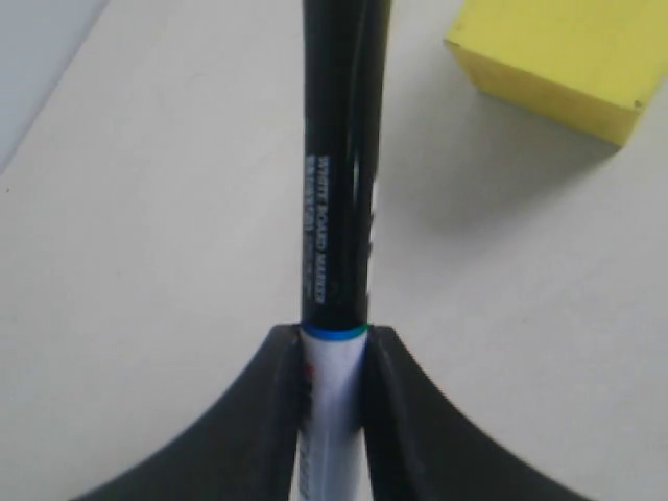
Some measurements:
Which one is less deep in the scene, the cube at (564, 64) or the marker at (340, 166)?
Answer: marker
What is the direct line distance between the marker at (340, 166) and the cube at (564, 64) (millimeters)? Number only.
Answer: 94
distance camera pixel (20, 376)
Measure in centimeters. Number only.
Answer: 33.6
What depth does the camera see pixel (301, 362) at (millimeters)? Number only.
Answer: 101
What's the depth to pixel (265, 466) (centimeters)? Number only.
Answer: 6.6
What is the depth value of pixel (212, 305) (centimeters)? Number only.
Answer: 26.9
